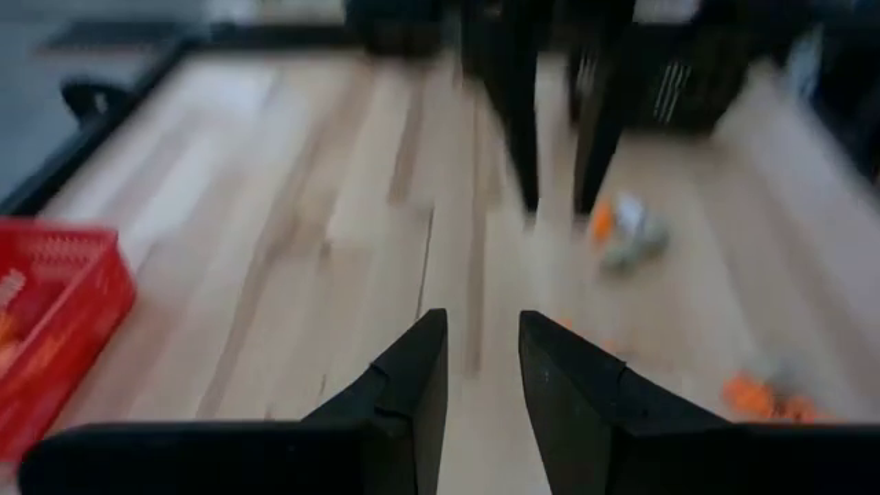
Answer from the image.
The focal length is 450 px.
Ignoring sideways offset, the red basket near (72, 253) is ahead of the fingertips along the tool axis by 198 mm.
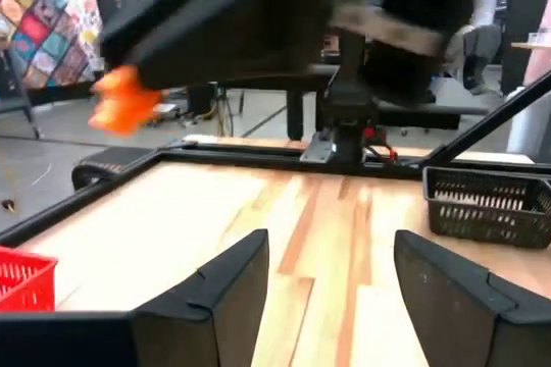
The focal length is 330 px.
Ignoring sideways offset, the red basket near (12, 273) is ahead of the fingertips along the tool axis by 148 mm.
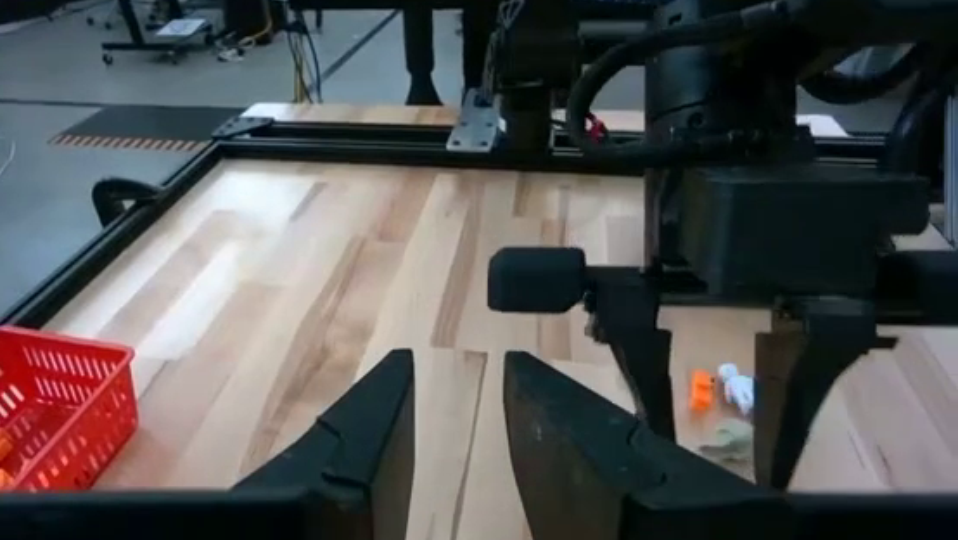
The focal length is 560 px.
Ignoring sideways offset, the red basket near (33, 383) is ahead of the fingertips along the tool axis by 230 mm.
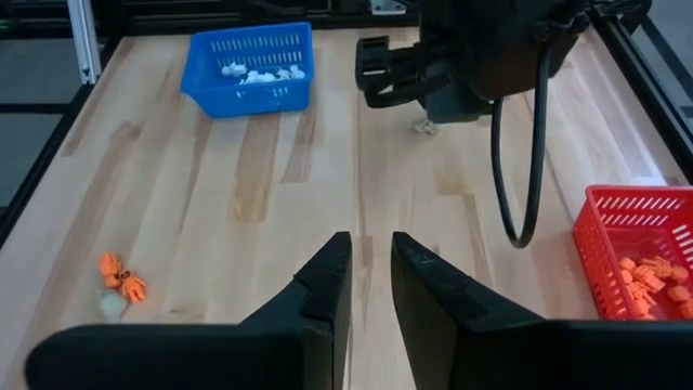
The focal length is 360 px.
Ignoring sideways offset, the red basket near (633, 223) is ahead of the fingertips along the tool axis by 210 mm.
